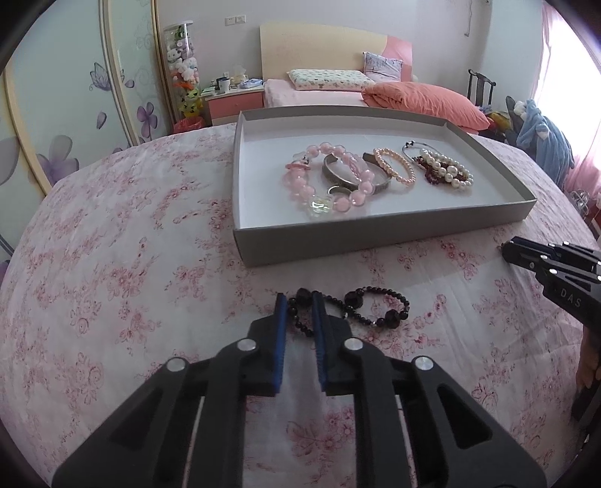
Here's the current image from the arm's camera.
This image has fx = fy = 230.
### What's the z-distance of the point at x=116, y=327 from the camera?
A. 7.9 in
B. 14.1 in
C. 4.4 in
C

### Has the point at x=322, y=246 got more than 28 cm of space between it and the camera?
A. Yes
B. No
B

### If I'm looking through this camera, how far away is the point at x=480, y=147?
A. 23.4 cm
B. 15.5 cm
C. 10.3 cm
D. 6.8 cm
A

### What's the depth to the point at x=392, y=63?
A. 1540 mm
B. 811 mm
A

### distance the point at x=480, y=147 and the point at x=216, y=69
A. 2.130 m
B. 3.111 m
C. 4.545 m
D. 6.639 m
A

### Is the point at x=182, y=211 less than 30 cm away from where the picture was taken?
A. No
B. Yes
B

